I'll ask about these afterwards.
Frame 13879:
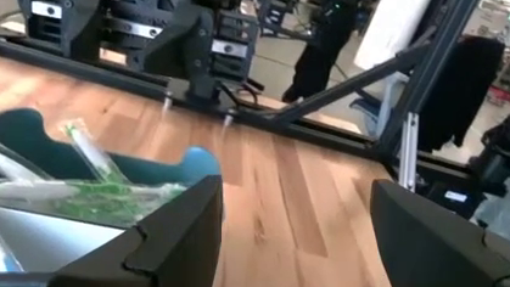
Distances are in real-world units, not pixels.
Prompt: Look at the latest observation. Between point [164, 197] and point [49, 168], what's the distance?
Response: Straight line: 4.6 inches.

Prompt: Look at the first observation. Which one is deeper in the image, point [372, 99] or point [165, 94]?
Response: Point [372, 99] lies farther out.

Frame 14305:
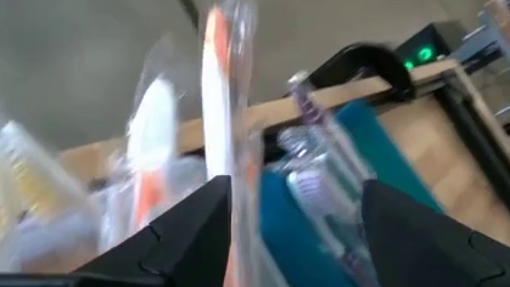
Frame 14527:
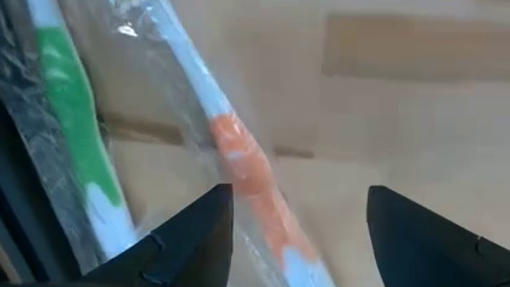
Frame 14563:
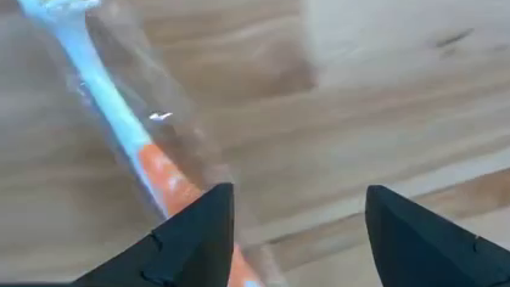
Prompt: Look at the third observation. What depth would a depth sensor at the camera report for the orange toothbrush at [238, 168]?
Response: Close to 4.4 inches.

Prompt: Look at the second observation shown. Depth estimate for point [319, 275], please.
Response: Its depth is about 7.8 inches.

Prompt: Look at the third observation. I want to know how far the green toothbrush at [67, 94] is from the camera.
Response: 4.0 inches, roughly.

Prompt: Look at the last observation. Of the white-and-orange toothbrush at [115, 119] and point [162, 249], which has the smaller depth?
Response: Point [162, 249] is in front.

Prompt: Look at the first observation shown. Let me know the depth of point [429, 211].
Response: Estimated at 3.3 inches.

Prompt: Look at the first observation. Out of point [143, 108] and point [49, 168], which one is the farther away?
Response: point [143, 108]

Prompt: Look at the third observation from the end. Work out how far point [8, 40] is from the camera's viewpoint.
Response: 45.9 inches, roughly.

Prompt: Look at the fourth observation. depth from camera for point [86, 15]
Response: The camera is 3.6 inches from point [86, 15].

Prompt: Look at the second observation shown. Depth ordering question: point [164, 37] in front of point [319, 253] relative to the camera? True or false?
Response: False.

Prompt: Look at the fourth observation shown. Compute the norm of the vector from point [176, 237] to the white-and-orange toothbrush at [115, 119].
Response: My estimate is 1.6 inches.

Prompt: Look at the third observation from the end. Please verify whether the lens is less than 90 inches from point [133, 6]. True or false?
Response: True.

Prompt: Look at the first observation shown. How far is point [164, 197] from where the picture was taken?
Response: 14.9 inches or so.

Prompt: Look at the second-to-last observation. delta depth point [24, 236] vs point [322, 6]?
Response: That's about 1.6 inches.

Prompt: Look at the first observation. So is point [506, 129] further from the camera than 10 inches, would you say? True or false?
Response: True.

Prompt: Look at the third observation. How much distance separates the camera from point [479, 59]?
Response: About 3.4 inches from the camera.

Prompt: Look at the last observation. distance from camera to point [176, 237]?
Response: It's about 2.8 inches away.

